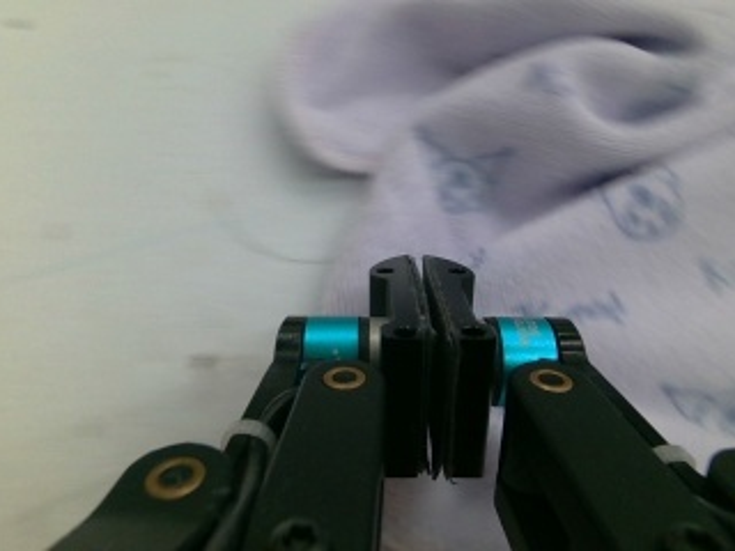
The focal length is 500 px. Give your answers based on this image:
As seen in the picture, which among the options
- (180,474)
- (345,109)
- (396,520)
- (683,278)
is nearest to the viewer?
(180,474)

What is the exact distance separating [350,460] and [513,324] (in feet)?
0.124

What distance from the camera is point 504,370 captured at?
0.254ft

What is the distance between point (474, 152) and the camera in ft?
0.457

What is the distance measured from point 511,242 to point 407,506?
0.217 feet

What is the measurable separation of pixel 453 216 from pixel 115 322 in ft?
0.289

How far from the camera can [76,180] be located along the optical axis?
5.69 inches

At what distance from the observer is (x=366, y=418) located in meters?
0.062

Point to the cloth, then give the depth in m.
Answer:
(625,173), 0.144 m

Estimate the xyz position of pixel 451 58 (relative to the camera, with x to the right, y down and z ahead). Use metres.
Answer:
(0.028, -0.073, 0.166)

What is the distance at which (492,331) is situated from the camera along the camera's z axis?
0.250 feet

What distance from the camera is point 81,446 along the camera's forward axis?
0.106 m

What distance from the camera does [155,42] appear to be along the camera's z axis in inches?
7.27

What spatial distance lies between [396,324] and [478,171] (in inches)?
2.96

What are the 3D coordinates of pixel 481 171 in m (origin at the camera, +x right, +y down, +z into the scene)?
(0.031, -0.029, 0.138)

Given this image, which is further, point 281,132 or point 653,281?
point 281,132

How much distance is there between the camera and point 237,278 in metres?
0.133

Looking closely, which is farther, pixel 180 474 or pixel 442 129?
pixel 442 129
